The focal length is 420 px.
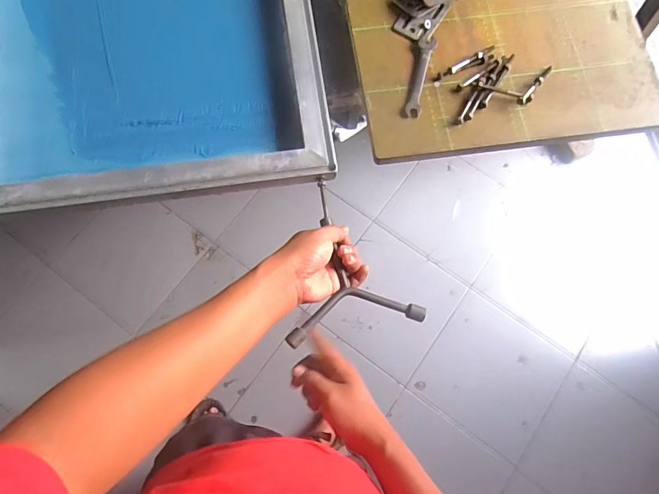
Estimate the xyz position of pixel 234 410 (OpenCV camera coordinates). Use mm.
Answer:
(-300, 517, 1310)

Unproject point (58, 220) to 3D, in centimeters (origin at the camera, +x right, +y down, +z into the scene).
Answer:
(-89.3, -8.7, 136.1)

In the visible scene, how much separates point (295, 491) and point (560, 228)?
150.1cm

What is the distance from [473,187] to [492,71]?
3.417ft

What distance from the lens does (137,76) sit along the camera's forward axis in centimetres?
57.8

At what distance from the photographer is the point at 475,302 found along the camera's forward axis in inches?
55.81

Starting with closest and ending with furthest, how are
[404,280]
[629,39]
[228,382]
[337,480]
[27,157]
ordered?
1. [337,480]
2. [27,157]
3. [629,39]
4. [228,382]
5. [404,280]

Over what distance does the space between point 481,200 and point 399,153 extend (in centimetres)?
110.9

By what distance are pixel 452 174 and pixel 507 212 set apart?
0.24 meters

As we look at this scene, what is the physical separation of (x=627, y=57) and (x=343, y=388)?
0.57 metres

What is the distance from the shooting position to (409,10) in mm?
588

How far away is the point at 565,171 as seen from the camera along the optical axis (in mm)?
1553

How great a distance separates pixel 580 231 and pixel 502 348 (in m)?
0.51

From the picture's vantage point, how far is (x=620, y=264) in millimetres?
1459

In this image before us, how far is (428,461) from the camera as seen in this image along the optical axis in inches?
49.61

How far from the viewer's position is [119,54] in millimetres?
564

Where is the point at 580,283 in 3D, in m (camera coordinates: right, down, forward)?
(0.853, 0.125, 1.450)

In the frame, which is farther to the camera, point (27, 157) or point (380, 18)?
point (380, 18)

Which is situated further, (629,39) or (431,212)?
(431,212)

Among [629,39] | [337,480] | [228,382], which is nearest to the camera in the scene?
[337,480]

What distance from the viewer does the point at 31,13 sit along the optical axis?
1.828 ft

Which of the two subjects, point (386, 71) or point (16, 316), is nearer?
point (386, 71)

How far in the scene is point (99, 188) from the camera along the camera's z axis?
0.49 metres
